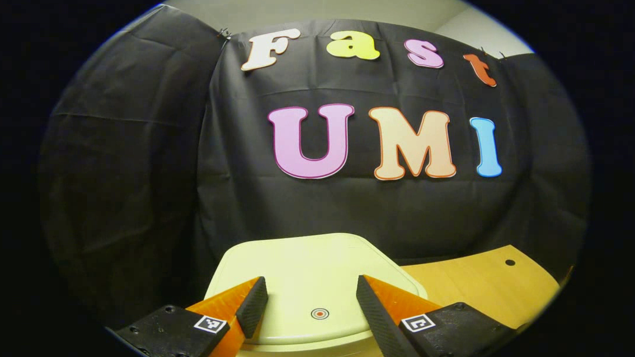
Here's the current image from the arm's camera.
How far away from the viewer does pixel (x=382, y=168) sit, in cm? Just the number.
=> 60.8
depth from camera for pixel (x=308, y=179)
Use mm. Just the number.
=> 641
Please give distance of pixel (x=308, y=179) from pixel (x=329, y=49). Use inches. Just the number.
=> 25.3
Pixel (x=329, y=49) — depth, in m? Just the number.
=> 0.619
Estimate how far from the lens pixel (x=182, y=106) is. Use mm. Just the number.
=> 540
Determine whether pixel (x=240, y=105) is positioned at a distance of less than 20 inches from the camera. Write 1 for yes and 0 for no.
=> 0
